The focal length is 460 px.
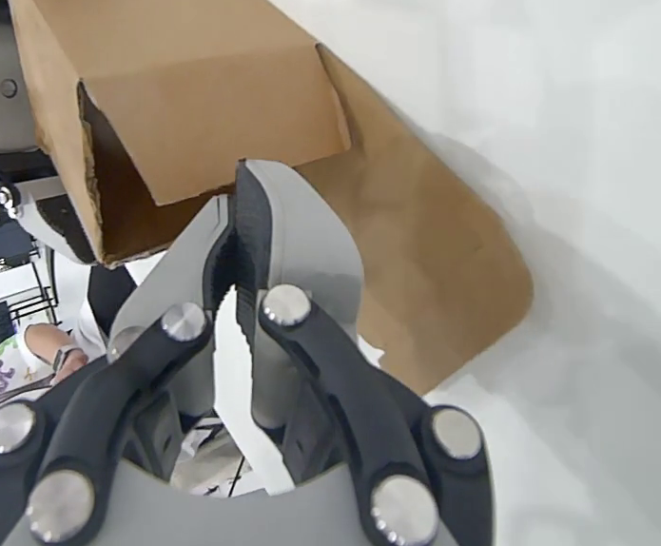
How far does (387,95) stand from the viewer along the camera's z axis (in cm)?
13.0

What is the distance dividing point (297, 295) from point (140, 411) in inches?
1.31

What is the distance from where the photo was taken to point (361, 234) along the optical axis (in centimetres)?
15.4

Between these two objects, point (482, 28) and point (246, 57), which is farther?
point (246, 57)

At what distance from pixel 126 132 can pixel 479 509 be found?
0.103m

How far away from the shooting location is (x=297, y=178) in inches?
3.93

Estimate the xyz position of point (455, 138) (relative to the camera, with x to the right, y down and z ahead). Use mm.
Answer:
(32, -35, 120)

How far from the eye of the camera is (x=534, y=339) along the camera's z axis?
0.422ft

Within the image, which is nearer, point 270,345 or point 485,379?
point 270,345

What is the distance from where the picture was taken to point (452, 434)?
75mm

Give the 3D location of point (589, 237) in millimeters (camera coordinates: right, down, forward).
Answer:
(56, -8, 106)

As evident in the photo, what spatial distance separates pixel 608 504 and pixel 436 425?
0.086m

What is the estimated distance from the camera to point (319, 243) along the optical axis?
94 mm

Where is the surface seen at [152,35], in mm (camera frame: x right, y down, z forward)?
(-51, -69, 116)

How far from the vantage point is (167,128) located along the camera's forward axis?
0.109 metres

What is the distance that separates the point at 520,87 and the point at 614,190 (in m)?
0.029

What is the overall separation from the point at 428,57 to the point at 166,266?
0.085 metres

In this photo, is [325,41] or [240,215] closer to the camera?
[240,215]

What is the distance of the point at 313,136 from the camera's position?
0.134 meters

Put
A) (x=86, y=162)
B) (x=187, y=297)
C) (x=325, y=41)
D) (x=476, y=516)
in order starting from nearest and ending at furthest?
(x=476, y=516) < (x=187, y=297) < (x=86, y=162) < (x=325, y=41)

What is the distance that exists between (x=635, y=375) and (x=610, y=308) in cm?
1.6

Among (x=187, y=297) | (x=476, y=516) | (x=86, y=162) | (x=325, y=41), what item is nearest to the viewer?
(x=476, y=516)

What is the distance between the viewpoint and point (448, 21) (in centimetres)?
10.6
